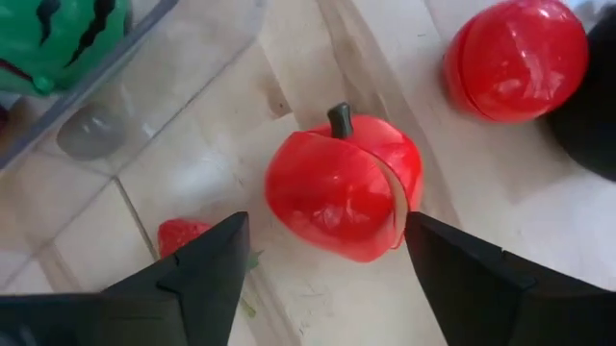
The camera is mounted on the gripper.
The distance between the camera and the red apple at (342,193) comes out to 10.4 cm.
The scene depth at the spot at (339,319) is 15.7 cm.
Relative to the camera, the spot at (486,171) is deeper than the spot at (56,136) by 3.0 cm.
The camera is separated from the spot at (601,144) by 13.8 cm.
